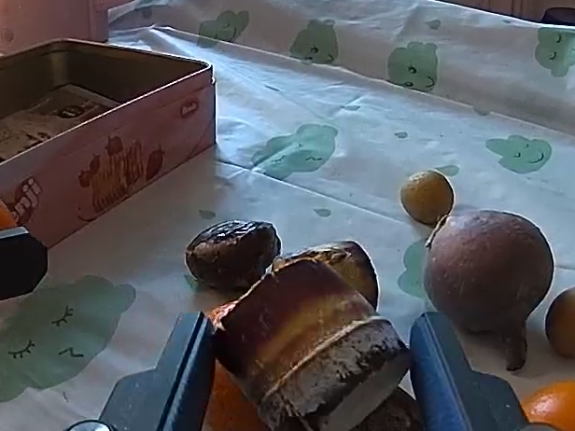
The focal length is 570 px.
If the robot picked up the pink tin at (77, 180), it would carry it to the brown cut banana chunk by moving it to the right in the frame.
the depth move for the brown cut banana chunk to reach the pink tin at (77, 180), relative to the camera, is farther
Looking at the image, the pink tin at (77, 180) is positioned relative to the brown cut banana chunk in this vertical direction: up.
